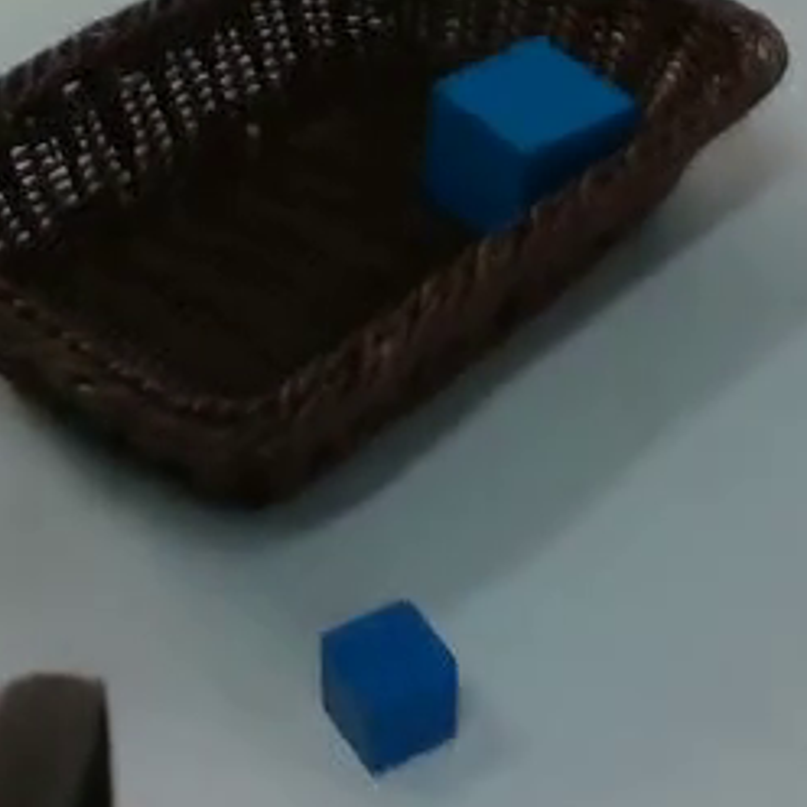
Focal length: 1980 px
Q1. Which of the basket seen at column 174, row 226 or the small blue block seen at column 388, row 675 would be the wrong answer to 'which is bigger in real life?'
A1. the small blue block

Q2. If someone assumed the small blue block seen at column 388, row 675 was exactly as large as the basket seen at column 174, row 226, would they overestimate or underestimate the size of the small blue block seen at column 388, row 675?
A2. overestimate

